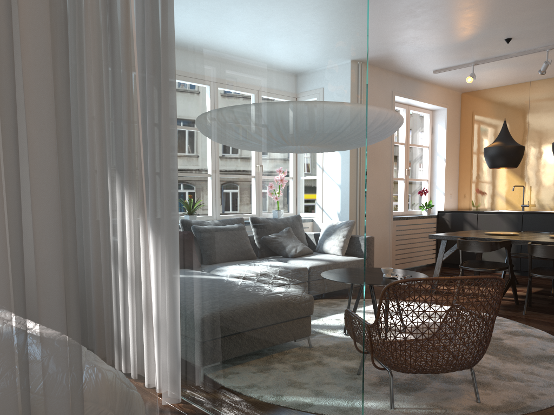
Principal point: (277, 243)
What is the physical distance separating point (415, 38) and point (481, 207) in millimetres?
3544

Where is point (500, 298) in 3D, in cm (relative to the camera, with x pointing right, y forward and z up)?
(116, 247, -28)

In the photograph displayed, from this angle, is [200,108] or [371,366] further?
[371,366]

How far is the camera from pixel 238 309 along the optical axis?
2.20m

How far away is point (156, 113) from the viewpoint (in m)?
2.44

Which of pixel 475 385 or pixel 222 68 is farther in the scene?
pixel 475 385

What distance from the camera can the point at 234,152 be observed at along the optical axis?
214 cm

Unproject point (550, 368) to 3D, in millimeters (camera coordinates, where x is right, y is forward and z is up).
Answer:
(1736, 3037, -797)

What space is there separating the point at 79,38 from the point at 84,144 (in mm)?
221

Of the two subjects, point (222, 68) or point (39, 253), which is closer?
point (39, 253)

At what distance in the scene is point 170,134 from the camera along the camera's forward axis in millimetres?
2343

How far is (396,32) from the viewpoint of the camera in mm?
4915

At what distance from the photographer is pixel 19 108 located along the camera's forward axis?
95 cm

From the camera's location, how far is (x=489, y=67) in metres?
6.26

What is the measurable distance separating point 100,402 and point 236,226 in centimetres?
121

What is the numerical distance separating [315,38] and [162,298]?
1.40 metres

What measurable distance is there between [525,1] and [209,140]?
350 cm

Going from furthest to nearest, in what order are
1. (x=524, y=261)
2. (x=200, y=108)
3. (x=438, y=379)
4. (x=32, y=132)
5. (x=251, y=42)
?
(x=524, y=261) > (x=438, y=379) > (x=200, y=108) > (x=251, y=42) > (x=32, y=132)

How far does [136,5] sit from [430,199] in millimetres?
6269

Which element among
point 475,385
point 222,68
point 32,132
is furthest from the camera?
point 475,385

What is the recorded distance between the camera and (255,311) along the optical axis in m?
2.11

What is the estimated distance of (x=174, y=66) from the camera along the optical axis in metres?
2.33

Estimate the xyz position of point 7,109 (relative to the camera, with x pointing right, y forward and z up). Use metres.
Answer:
(-0.48, 0.86, 0.24)
